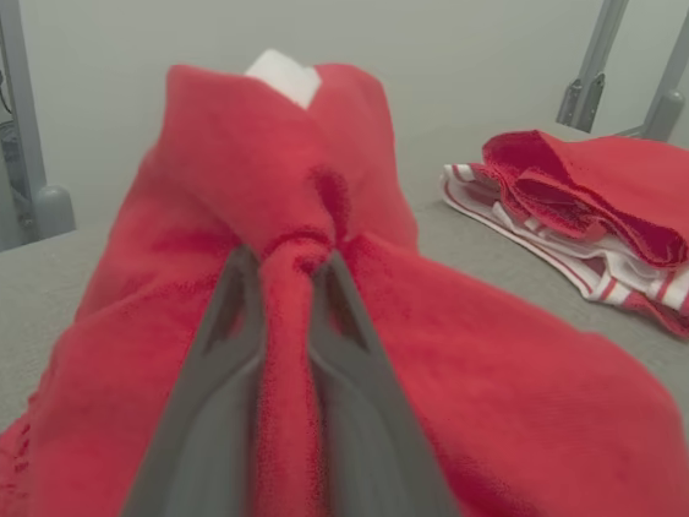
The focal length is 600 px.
depth of the spot at pixel (433, 53)

around 33.7 inches

The spot at pixel (662, 166) vs the spot at pixel (389, 22), which is nearer the lens?

the spot at pixel (662, 166)

Work out how far the spot at pixel (427, 197) is from the camera's viewpoint.

around 16.8 inches

Estimate depth: the spot at pixel (661, 353).

around 12.5 inches

Along the viewing direction, how far away is the spot at pixel (120, 162)?

around 25.7 inches

Work out how far the spot at pixel (663, 88) is from the camera's viewpoint.

around 41.2 inches

